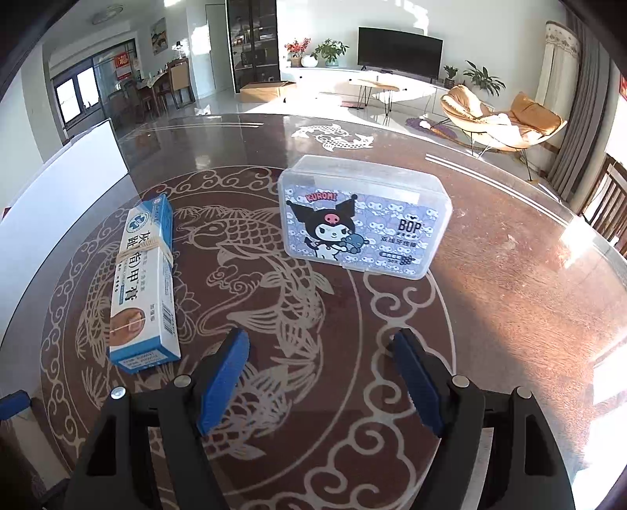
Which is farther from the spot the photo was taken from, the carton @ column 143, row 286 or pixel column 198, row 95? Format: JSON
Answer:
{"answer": "pixel column 198, row 95"}
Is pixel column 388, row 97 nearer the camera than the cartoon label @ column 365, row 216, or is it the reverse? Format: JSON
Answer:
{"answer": "cartoon label @ column 365, row 216"}
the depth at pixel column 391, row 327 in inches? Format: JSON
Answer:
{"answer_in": 5.1}
